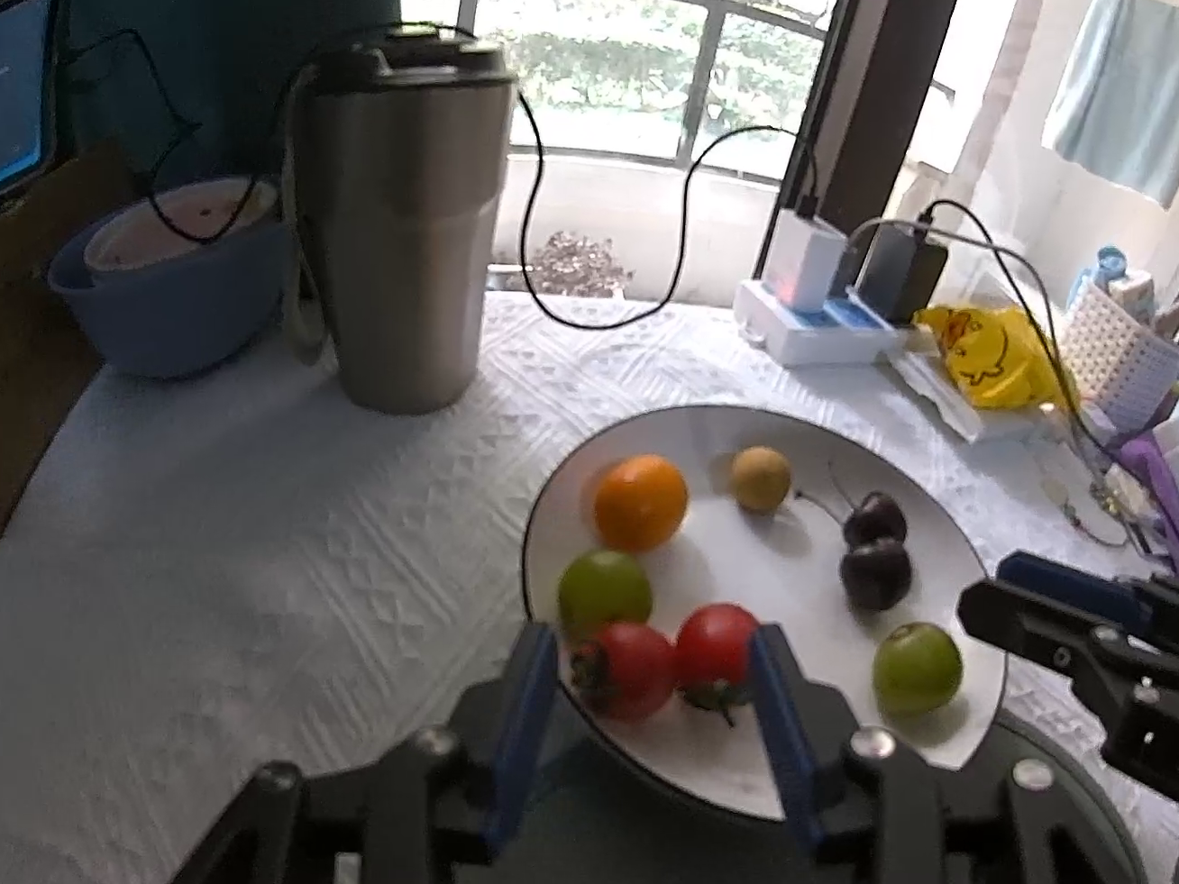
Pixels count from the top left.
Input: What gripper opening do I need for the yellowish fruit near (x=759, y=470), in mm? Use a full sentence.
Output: The true width of the yellowish fruit near (x=759, y=470) is 25 mm.
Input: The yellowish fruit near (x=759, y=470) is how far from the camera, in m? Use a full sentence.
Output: Seen from the camera, the yellowish fruit near (x=759, y=470) lies at a depth of 0.217 m.
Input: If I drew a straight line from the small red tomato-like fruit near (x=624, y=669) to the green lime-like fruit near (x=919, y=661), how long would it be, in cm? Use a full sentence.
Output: The distance of the small red tomato-like fruit near (x=624, y=669) from the green lime-like fruit near (x=919, y=661) is about 9.5 cm.
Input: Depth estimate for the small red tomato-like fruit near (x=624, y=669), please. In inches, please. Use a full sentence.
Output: The range from the camera to the small red tomato-like fruit near (x=624, y=669) is 5.4 in.
